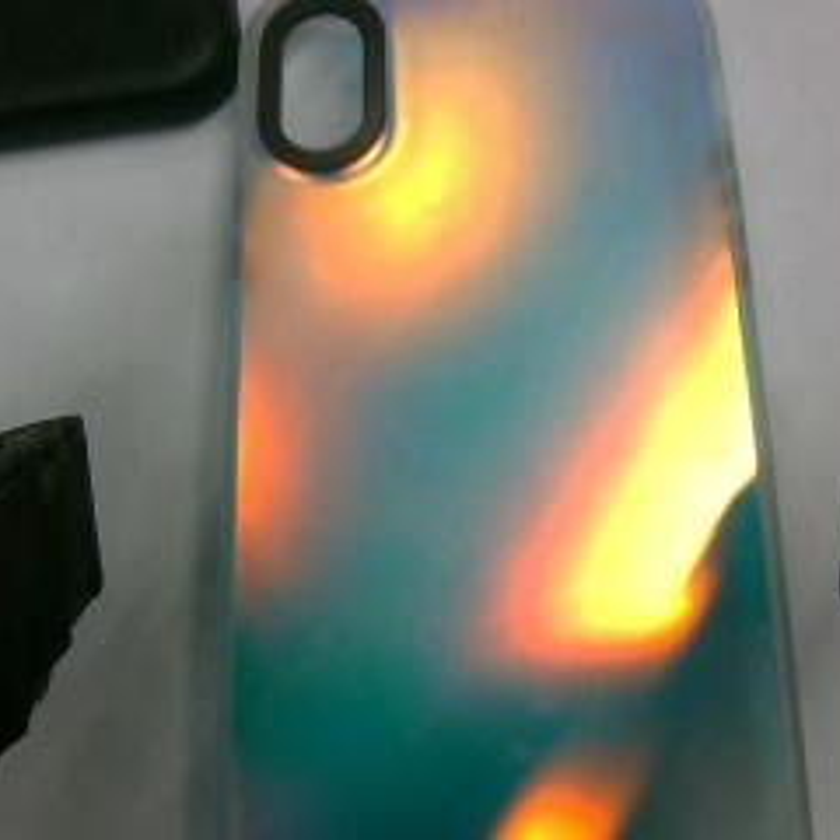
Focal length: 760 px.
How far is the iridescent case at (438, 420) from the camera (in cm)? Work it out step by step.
Actual span ~ 7.2 cm
Edges: (239, 420), (754, 420)
Span in pixels = 754 - 239 = 515 px
Depth = focal length * actual span / span in pixels = 760 * 7.2 / 515 = 10.6 cm
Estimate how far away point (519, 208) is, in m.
0.112
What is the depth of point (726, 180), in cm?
11.4
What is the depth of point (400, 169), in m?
0.113
